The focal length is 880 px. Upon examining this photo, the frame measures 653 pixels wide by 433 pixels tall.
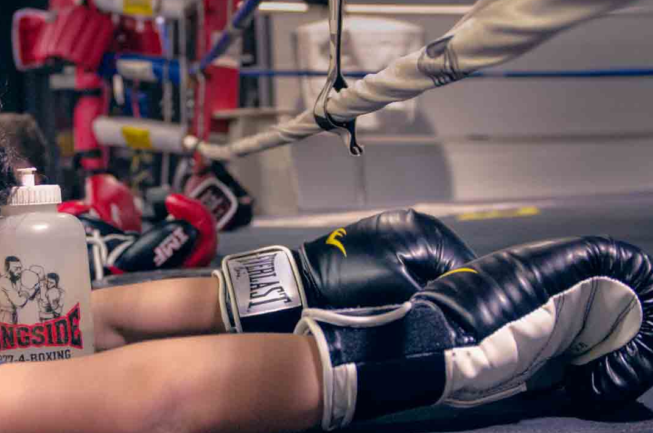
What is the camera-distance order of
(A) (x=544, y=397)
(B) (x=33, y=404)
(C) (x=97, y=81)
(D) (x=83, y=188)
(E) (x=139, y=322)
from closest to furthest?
1. (B) (x=33, y=404)
2. (A) (x=544, y=397)
3. (E) (x=139, y=322)
4. (C) (x=97, y=81)
5. (D) (x=83, y=188)

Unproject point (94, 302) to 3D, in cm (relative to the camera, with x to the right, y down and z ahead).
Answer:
(-27, 10, 101)

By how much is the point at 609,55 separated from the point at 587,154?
0.55 metres

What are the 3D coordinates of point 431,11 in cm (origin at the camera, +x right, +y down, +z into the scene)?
(38, -76, 333)

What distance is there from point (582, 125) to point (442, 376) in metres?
4.61

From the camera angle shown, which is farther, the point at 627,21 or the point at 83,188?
the point at 627,21

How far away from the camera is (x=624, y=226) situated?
8.65 feet

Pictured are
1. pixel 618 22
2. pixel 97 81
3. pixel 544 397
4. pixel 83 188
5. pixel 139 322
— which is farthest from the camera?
pixel 618 22

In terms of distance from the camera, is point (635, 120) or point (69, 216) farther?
point (635, 120)

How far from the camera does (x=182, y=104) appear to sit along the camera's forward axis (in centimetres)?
277

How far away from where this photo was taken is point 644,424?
2.35ft

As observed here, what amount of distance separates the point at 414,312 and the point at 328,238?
34 centimetres

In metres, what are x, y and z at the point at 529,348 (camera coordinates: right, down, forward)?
(0.15, 0.10, 0.70)

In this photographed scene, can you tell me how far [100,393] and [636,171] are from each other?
4914 mm

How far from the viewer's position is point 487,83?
4935 mm

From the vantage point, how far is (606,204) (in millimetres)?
3565

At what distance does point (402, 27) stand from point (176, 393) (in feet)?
11.8

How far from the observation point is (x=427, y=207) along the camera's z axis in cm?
357

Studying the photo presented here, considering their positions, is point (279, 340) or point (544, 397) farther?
point (544, 397)

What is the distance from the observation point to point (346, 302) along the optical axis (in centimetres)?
94

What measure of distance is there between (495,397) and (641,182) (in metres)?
4.71

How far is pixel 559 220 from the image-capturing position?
2898 mm

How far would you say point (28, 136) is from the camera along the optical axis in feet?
6.63
